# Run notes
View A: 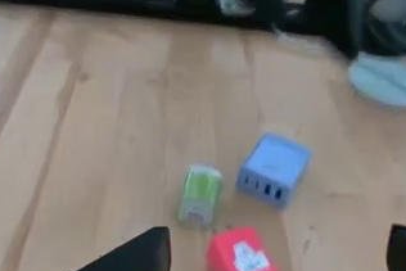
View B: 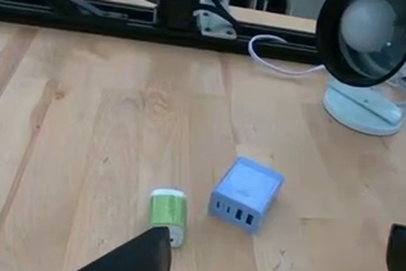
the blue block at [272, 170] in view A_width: 0.04 metres.
